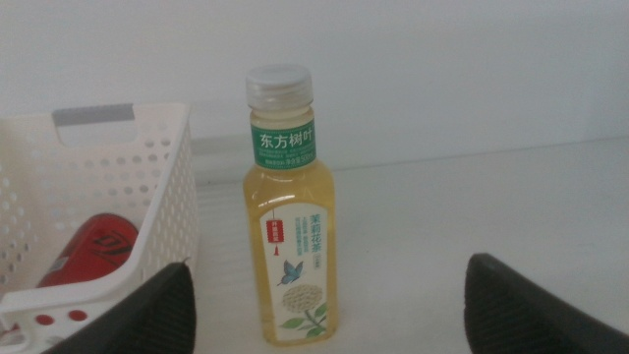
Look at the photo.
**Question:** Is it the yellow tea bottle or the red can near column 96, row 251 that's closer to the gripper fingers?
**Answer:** The yellow tea bottle.

